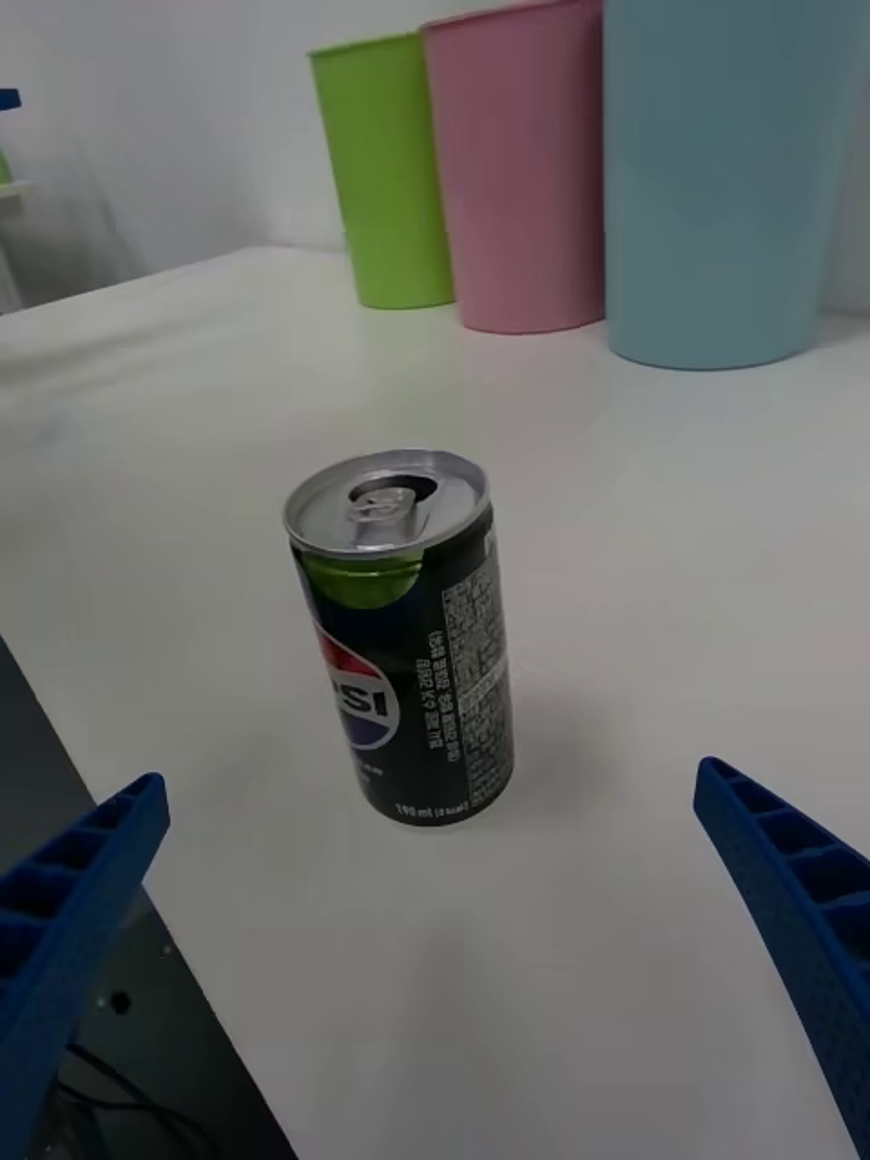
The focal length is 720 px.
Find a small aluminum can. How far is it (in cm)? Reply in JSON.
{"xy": [403, 640], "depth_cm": 17.2}
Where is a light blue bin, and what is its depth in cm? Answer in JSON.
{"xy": [736, 171], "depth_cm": 41.5}
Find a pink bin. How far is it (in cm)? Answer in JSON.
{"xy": [524, 162], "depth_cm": 52.6}
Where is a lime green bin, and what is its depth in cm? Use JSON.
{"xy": [388, 171], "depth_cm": 64.6}
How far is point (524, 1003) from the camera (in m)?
0.173
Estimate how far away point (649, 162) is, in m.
0.435
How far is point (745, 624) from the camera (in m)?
0.275
